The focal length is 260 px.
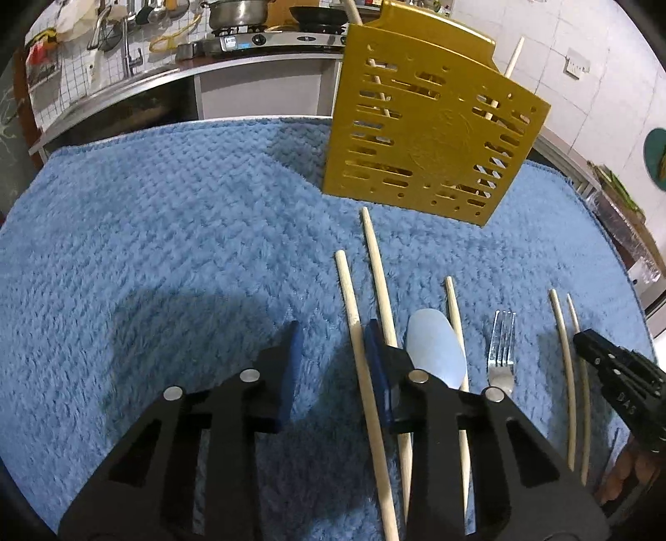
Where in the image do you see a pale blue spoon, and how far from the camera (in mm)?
(435,354), 122 mm

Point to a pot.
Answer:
(237, 15)

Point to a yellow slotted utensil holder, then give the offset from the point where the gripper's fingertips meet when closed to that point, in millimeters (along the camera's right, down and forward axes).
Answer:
(428, 137), offset (65, -120, 18)

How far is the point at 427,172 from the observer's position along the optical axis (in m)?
0.17

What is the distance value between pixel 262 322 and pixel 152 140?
0.28m

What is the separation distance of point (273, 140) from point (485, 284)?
0.766 ft

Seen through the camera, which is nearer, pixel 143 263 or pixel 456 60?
pixel 456 60

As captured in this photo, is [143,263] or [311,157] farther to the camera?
[311,157]

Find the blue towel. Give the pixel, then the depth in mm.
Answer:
(166, 229), 152 mm

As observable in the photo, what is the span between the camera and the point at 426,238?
0.18m

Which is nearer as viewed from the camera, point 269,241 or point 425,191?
point 269,241

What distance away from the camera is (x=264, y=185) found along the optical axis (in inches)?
7.52

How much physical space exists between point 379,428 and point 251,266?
0.11 m

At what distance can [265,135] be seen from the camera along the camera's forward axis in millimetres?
242

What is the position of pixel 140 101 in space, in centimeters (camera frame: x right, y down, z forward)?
(-63.3, -54.1, 53.5)

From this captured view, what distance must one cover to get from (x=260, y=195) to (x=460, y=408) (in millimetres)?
180

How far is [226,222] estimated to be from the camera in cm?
16.3

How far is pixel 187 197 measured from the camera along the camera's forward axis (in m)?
0.17

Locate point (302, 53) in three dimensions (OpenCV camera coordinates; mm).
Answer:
(-114, -806, 725)

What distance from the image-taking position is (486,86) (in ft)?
0.36

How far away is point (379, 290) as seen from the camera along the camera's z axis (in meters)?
0.14
